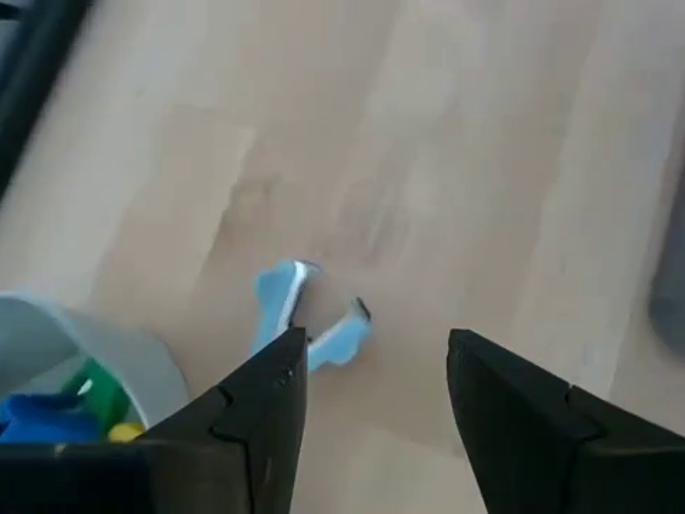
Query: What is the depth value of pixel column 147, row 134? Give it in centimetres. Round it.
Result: 23 centimetres
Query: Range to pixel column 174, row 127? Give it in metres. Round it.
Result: 0.24 metres
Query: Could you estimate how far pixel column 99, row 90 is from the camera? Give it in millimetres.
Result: 241 millimetres
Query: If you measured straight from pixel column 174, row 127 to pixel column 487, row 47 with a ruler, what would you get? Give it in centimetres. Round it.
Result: 17 centimetres
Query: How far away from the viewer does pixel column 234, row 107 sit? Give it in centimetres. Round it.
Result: 24 centimetres
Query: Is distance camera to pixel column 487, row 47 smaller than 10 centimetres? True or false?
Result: False
